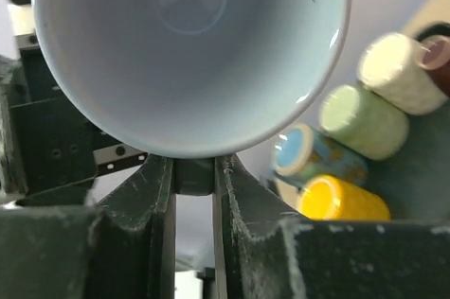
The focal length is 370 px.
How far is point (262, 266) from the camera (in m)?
0.05
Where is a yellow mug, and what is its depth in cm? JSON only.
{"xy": [330, 199], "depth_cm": 47.2}
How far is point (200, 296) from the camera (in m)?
0.50
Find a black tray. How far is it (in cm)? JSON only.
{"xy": [443, 166], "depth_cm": 44.7}
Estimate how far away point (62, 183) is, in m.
0.20
